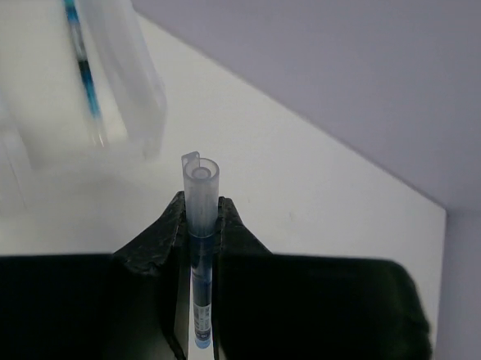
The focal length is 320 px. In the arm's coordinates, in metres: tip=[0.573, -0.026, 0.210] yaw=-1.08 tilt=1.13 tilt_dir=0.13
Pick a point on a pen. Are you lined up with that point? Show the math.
Pen: pixel (72, 14)
Where the gripper would land if it went straight down: (93, 204)
Gap right in the image ≈ -0.032 m
Gap up in the image ≈ 0.173 m
Image right, in the arm's axes = (cos(yaw), sin(yaw)) = (cos(-1.08), sin(-1.08)) = (0.471, -0.882)
Image up, in the arm's axes = (-sin(yaw), cos(yaw)) = (0.882, 0.471)
Move = gap right · image right + gap up · image up = -0.032 · (0.471, -0.882) + 0.173 · (0.882, 0.471) = (0.138, 0.110) m
Target = tip + move = (0.573, -0.026) + (0.138, 0.110) = (0.711, 0.084) m
Distance to move = √(0.138² + 0.110²) = 0.176 m
Lined up (within 0.02 m)? 0.176 ≥ 0.02, so no
